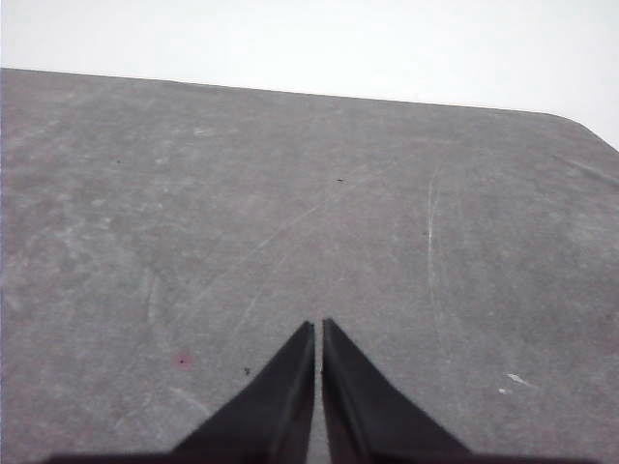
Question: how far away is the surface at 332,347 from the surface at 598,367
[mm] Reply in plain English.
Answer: That's roughly 244 millimetres.

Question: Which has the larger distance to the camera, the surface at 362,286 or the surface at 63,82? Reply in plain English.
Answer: My answer is the surface at 63,82.

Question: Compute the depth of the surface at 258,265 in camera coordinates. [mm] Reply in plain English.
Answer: The camera is 328 millimetres from the surface at 258,265.

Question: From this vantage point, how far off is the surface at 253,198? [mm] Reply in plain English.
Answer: It's roughly 409 millimetres from the lens.

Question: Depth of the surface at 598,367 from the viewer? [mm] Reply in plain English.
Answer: I'd say 271 millimetres.

